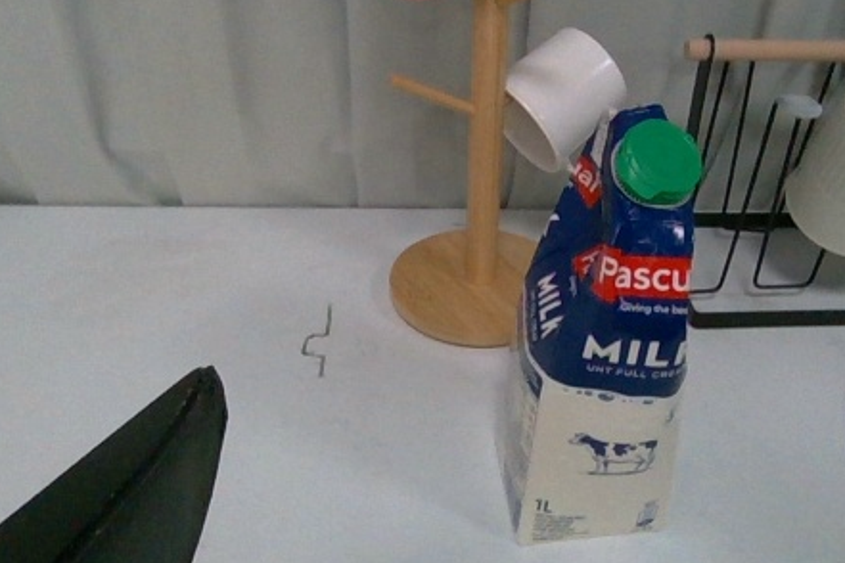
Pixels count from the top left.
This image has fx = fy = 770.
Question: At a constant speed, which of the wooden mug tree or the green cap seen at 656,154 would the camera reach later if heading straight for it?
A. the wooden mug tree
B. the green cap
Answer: A

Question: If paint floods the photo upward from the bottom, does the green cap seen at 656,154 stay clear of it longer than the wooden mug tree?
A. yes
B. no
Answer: A

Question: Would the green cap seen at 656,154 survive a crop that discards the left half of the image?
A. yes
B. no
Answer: A

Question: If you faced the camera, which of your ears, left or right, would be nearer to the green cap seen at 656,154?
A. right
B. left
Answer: B

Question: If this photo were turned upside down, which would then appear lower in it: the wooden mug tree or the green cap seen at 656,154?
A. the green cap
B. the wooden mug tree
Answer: A

